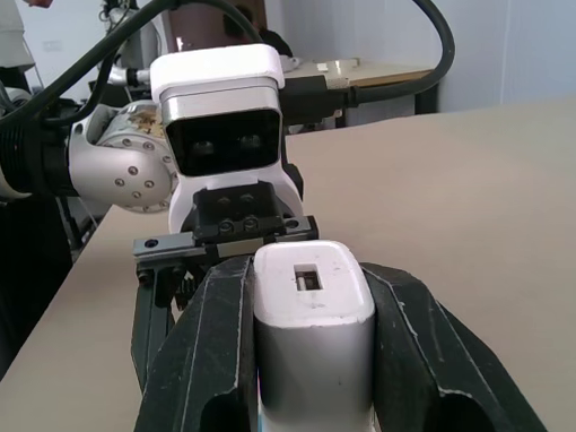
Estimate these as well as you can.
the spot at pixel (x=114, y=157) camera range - 24.8 centimeters
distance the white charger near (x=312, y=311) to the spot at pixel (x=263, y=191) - 11.6 centimeters
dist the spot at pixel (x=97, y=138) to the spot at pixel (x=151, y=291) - 13.1 centimeters
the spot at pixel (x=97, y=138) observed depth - 25.5 centimeters
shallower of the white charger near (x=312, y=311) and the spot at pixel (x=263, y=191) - the white charger near (x=312, y=311)
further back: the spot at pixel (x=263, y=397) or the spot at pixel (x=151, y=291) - the spot at pixel (x=151, y=291)
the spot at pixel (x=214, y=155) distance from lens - 16.9 centimeters
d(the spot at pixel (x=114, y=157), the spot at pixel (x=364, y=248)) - 17.1 centimeters
